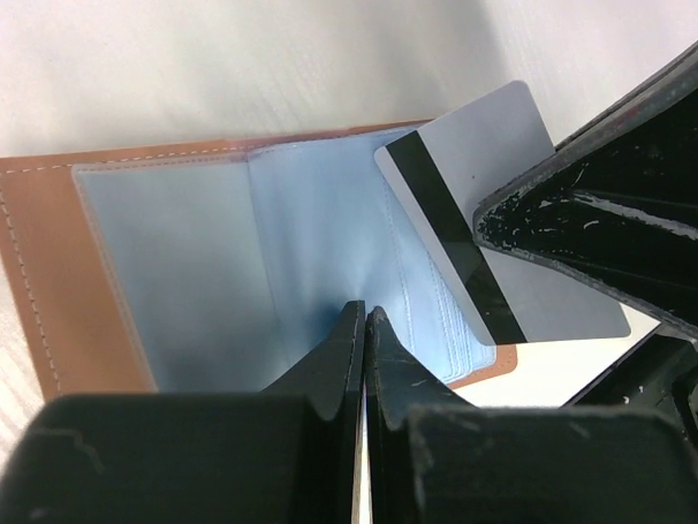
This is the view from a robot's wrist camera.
Say the depth of point (403, 74). Report lengths in meters. No need to be exact. Point (403, 74) appears at a camera distance of 0.16 metres.
Determine the distance from point (564, 324) to point (153, 124). Report lengths in meters. No need to be exact. The distance of point (564, 324) from point (153, 124) is about 0.14 metres.
please estimate depth for point (564, 324)
Report lengths in meters. No need to be exact. The depth of point (564, 324) is 0.14 metres.
From the camera, how far is point (61, 238)? Report lengths in meters. No need to be exact. The picture puts point (61, 238) at a depth of 0.13 metres.
Give me the range from the camera to point (153, 124). Report lengths in meters. No need to be exact. The z-distance from the camera to point (153, 124) is 0.13 metres.
For this image, determine the depth of point (54, 332). Report lengths in meters. No need to be exact. From the lens, point (54, 332) is about 0.13 metres away.
